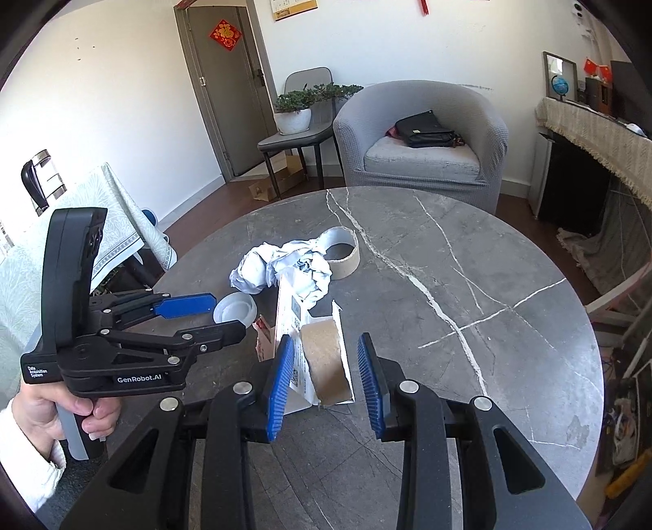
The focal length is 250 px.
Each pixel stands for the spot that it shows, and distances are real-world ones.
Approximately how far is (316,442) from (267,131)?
2897mm

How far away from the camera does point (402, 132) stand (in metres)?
1.00

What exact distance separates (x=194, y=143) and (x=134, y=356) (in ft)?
7.64

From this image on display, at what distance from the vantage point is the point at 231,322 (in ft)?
0.54

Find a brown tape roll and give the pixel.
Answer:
(326, 359)

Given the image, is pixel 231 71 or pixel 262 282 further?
pixel 231 71

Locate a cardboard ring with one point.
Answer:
(344, 255)

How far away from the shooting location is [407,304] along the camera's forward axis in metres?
0.19

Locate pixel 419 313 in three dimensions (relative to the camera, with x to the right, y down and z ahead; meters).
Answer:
(0.072, 0.029, 0.179)

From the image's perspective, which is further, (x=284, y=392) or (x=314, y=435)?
(x=314, y=435)

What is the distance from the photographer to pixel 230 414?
6.2cm

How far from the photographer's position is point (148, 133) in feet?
4.50

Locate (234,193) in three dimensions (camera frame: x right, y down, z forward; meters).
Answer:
(-0.759, -0.679, 1.919)

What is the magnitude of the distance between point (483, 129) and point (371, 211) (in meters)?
0.81

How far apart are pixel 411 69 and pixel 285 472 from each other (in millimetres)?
1615

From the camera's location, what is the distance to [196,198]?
1977 mm

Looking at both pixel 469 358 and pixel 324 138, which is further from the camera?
pixel 324 138

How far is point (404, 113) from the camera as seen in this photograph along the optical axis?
1086mm

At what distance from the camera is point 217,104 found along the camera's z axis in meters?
1.78
